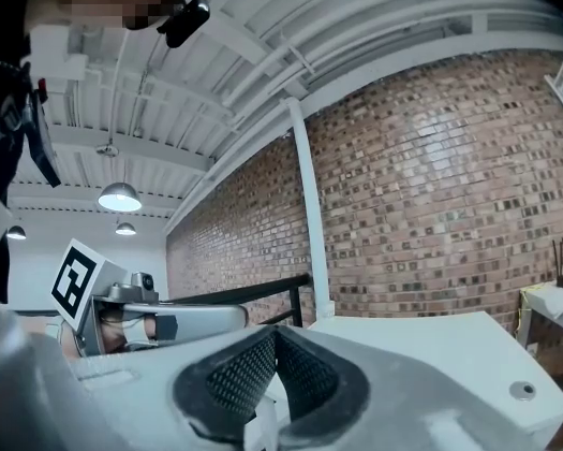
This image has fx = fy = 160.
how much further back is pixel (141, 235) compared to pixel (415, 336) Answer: Roughly 10.5 feet.
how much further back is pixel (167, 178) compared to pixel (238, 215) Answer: Roughly 2.8 feet.
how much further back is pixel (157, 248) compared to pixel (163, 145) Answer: Roughly 6.2 feet.
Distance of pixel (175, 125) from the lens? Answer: Roughly 5.8 feet.
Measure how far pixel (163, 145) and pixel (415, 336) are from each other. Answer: Roughly 10.3 feet.
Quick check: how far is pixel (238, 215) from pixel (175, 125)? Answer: Roughly 5.0 feet.
